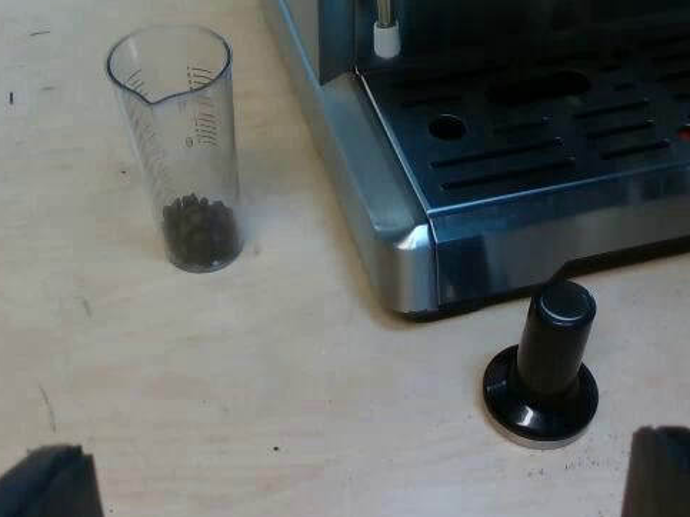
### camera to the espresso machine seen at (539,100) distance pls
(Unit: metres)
0.444 metres

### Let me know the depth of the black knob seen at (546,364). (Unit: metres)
0.346 metres

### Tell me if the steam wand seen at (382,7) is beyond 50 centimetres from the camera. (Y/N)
N

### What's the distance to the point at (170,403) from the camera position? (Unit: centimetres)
38.4 centimetres

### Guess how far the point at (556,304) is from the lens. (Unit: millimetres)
334 millimetres

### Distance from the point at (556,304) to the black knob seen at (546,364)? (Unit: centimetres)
2.8 centimetres

